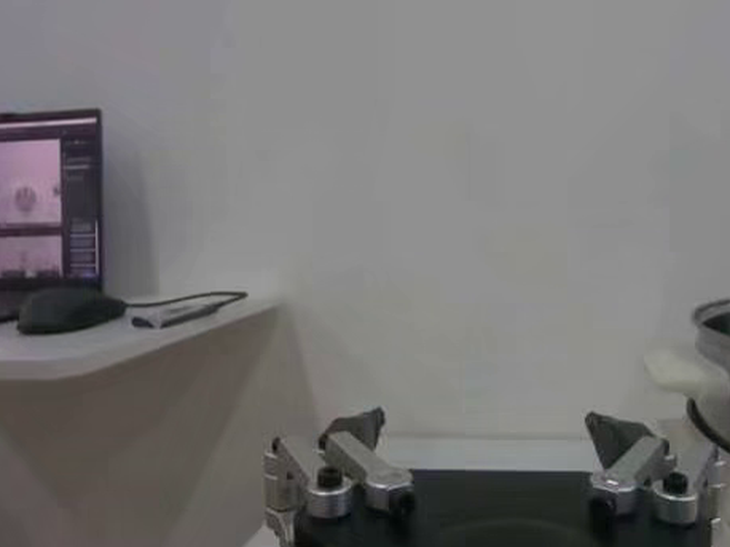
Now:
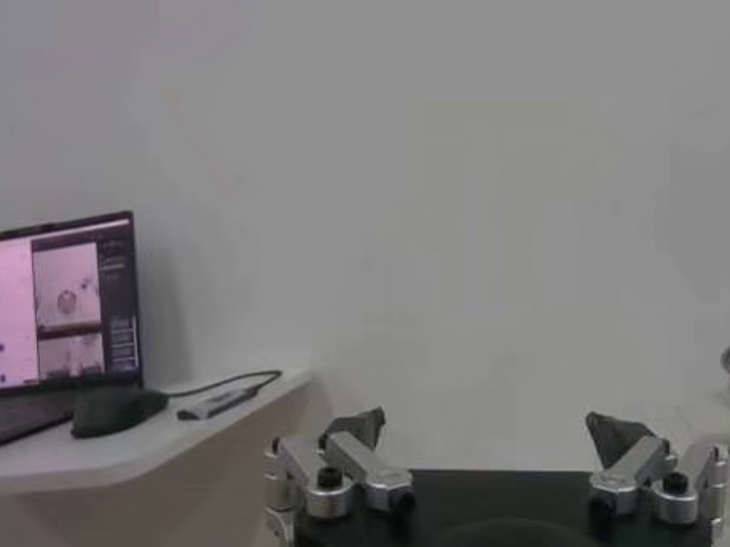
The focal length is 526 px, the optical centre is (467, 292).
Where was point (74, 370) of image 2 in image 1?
[30, 272]
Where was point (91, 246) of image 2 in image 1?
[55, 142]
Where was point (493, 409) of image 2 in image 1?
[460, 353]
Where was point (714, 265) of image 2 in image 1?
[698, 230]
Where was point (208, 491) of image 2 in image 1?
[164, 409]
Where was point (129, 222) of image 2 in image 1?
[97, 121]
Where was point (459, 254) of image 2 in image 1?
[442, 192]
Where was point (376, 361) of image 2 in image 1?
[347, 293]
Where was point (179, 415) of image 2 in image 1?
[133, 322]
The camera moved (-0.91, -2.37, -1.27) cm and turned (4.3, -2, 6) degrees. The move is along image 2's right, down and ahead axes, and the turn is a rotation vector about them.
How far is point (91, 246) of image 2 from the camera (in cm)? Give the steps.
In image 1: (55, 142)
Lens distortion: small
With the camera's turn undone = (55, 142) rotated by (-4.3, 2, -6) degrees = (79, 228)
Disparity in y = 228 - 246 = -18 px
Pixels from centre = 228 - 292 = -64 px
Depth = (focal length · move down - pixels from centre · move ahead) / disparity = (526 · (-2.37) - (-64) · (-1.27)) / (-18) = (-1246.62 - 81.28) / (-18) = -1327.9 / (-18) = 73.8 cm
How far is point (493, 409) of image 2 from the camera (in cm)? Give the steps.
In image 1: (460, 353)
Lens distortion: small
With the camera's turn undone = (460, 353) rotated by (-4.3, 2, -6) degrees = (487, 393)
Disparity in y = 393 - 409 = -16 px
Pixels from centre = 393 - 292 = 101 px
Depth = (focal length · move down - pixels from centre · move ahead) / disparity = (526 · (-2.37) - 101 · (-1.27)) / (-16) = (-1246.62 - (-128.27)) / (-16) = -1118.35 / (-16) = 69.9 cm
